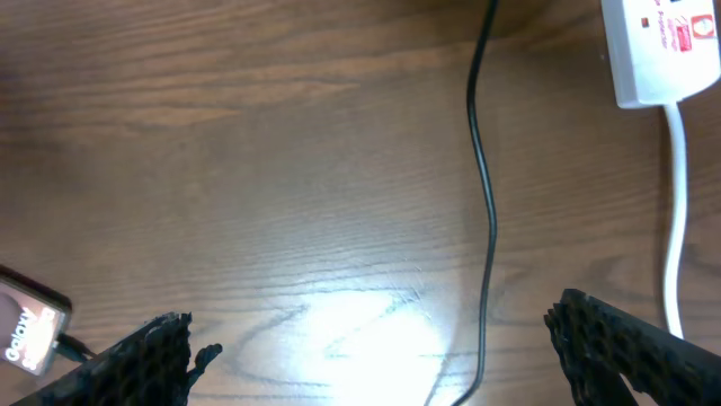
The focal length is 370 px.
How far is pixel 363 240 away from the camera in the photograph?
0.316m

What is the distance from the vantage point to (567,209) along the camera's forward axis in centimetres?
30.1

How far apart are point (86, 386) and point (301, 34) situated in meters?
0.295

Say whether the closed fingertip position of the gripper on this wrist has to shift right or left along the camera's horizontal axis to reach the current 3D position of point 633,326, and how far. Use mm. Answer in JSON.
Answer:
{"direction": "right", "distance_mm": 56}

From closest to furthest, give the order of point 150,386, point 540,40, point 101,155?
point 150,386 → point 540,40 → point 101,155

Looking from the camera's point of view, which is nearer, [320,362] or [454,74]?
[454,74]

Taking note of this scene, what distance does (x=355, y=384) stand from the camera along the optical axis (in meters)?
0.329

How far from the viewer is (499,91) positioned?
0.971ft

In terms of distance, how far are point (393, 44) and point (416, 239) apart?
163 millimetres

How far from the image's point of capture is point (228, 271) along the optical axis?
32.7cm

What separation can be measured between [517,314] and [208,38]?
0.353 meters

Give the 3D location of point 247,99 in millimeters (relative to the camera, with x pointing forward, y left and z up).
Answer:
(311, 94, 86)

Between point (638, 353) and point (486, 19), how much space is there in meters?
0.289

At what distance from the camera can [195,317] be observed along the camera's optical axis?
1.096 feet

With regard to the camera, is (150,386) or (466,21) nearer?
(150,386)

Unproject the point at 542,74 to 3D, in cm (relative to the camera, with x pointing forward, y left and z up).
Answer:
(29.2, -14.9, 10.1)

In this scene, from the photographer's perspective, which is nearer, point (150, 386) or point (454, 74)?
point (150, 386)

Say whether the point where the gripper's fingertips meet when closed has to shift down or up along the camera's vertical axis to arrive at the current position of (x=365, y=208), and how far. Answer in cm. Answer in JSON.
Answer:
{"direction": "up", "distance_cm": 2.9}

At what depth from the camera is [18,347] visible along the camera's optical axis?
34.1 cm

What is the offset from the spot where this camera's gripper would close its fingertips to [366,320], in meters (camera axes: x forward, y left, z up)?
(0.228, -0.009, -0.071)

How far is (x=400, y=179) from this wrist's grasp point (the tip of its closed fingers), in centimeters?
22.3

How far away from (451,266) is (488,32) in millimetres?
194

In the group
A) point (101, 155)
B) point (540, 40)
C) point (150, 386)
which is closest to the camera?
point (150, 386)

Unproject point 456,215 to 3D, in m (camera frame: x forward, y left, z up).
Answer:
(0.308, -0.084, -0.012)

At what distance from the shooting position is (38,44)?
0.320 metres

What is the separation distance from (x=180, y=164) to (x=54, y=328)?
7.73 inches

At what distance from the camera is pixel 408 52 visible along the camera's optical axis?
0.298 m
